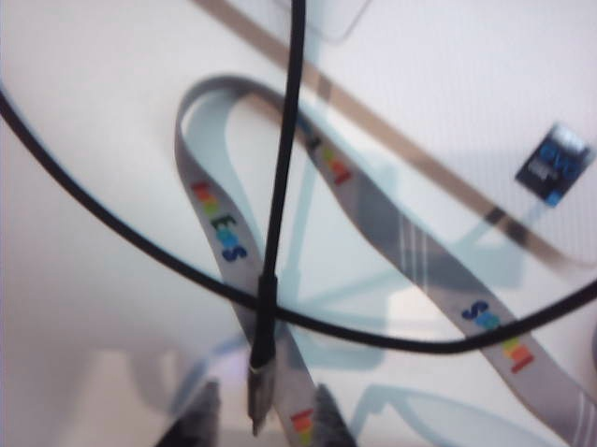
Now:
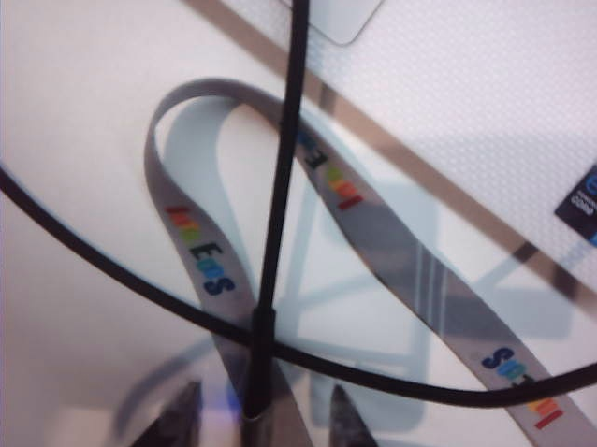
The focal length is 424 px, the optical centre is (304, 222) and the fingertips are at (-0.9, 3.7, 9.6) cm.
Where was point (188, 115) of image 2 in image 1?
[208, 105]
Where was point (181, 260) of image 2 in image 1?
[203, 230]
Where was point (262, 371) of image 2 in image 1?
[266, 330]
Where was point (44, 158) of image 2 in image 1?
[86, 144]
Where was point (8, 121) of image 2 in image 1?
[54, 111]
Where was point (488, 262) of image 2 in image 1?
[464, 226]
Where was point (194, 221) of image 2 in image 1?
[213, 195]
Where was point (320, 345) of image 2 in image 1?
[317, 307]
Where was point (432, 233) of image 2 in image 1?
[412, 201]
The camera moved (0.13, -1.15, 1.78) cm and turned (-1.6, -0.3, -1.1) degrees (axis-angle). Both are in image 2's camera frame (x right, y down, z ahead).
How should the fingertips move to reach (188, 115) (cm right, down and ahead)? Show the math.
In image 1: (208, 105)
Lens distortion: small
Without the rotation = (208, 105) rotated by (1.6, 0.3, 1.1) degrees = (212, 90)
Parallax in y = 90 − 115 = -25 px
Pixels from centre = 90 − 222 = -132 px
Depth = (focal length × move down − pixels from centre × move ahead) / parallax = (424 × (-1.15) − (-132) × 1.78) / (-25) = (-487.6 − (-234.96)) / (-25) = -252.64 / (-25) = 10.1 cm
Right of the camera = (x − centre x) × depth / focal length = (188 − 304) × 10.1 / 424 = -2.8 cm
Down from the camera = (y − centre y) × depth / focal length = (115 − 222) × 10.1 / 424 = -2.5 cm
Offset = (right, down, depth) − fingertips = (-2.8, -2.5, 10.1) − (-0.9, 3.7, 9.6) = (-1.9, -6.2, 0.5) cm
Between the fingers? no
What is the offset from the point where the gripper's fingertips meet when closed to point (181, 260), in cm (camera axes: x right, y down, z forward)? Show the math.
In image 1: (203, 230)
Lens distortion: small
Without the rotation = (203, 230) rotated by (1.6, 0.3, 1.1) degrees = (205, 216)
Parallax in y = 216 − 260 = -44 px
Pixels from centre = 216 − 222 = -6 px
Depth = (focal length × move down − pixels from centre × move ahead) / parallax = (424 × (-1.15) − (-6) × 1.78) / (-44) = (-487.6 − (-10.68)) / (-44) = -476.92 / (-44) = 10.8 cm
Right of the camera = (x − centre x) × depth / focal length = (181 − 304) × 10.8 / 424 = -3.1 cm
Down from the camera = (y − centre y) × depth / focal length = (260 − 222) × 10.8 / 424 = 1.0 cm
Offset = (right, down, depth) − fingertips = (-3.1, 1.0, 10.8) − (-0.9, 3.7, 9.6) = (-2.2, -2.7, 1.2) cm
Between the fingers? no
